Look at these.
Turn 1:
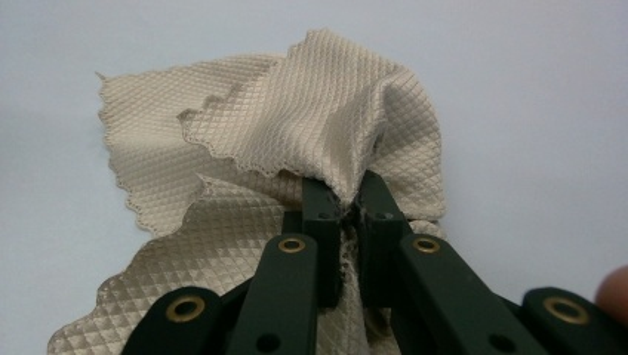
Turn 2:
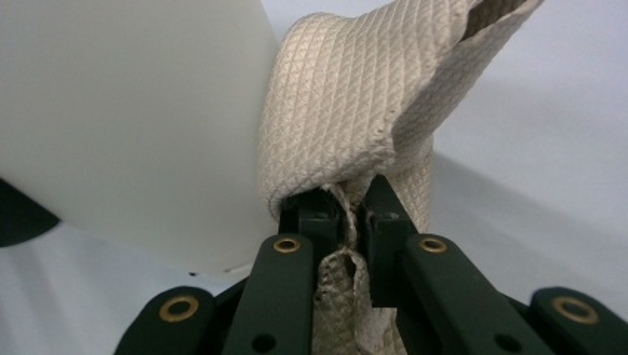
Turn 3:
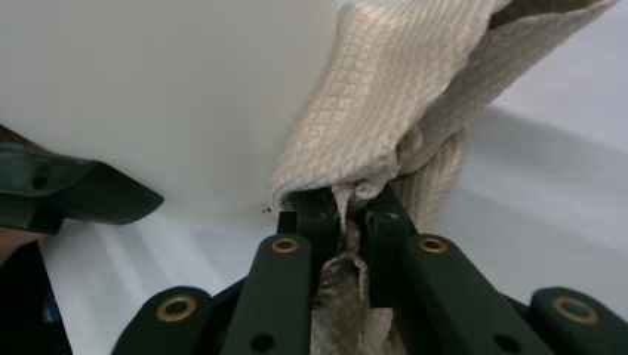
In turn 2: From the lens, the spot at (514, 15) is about 2.8 in away.
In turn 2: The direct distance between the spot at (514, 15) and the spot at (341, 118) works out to 1.7 in.
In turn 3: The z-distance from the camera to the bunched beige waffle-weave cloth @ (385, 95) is 3.1 in.
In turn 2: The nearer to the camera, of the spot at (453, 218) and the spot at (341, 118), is the spot at (341, 118).
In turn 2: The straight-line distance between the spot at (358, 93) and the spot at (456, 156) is 2.9 in.
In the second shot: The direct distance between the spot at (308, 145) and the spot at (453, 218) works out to 2.8 in.
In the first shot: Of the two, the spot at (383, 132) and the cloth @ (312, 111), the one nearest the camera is the spot at (383, 132).
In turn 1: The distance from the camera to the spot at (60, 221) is 5.7 in.
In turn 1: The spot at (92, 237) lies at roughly 5.5 in from the camera.
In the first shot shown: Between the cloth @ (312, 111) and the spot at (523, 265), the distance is 3.9 in.
